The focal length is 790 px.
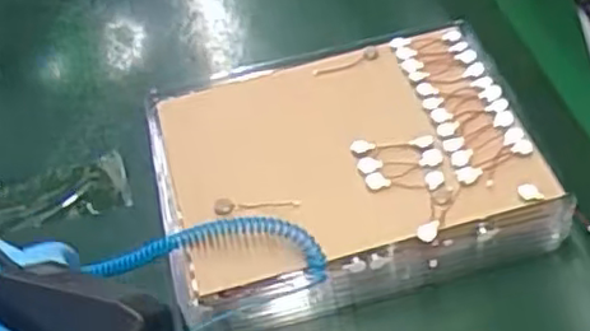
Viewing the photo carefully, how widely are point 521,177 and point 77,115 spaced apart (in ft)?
1.05

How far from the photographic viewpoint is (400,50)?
508 millimetres

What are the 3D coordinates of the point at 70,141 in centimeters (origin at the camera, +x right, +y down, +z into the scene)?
(-15.6, -1.6, 55.6)

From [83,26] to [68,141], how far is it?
11.8 cm

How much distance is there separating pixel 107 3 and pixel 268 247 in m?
0.31

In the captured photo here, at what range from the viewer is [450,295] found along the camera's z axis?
423 mm

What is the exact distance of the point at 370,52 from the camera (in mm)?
510

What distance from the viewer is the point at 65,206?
50.7 cm

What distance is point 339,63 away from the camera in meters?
0.52

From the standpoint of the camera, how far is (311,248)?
1.320 ft

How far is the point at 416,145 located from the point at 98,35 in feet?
0.95

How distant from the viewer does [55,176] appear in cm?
52.3

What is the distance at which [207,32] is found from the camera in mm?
619

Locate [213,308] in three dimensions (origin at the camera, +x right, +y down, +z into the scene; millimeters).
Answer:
(-41, 73, 401)

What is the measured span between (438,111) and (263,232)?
5.15 inches

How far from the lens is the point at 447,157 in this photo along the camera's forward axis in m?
0.44

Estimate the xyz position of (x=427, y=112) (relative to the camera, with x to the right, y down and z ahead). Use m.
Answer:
(0.079, -0.031, 0.467)
